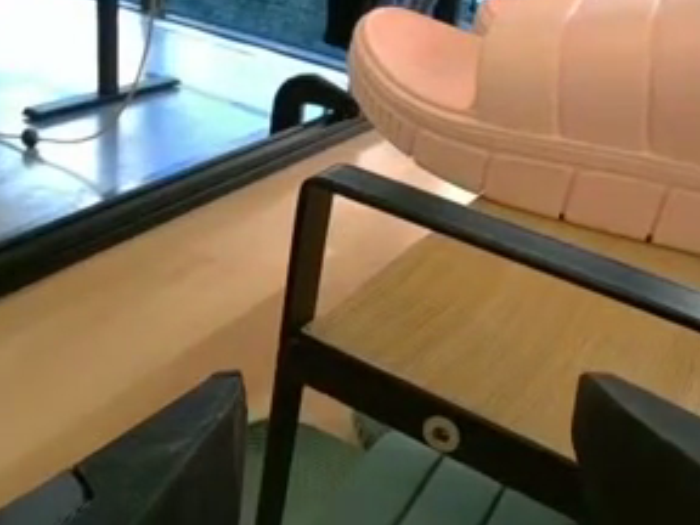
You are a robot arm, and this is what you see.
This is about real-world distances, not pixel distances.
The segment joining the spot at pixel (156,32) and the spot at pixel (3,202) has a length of 199cm.
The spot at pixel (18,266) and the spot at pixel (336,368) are 32cm apart.
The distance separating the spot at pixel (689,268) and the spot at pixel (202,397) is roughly 16cm.
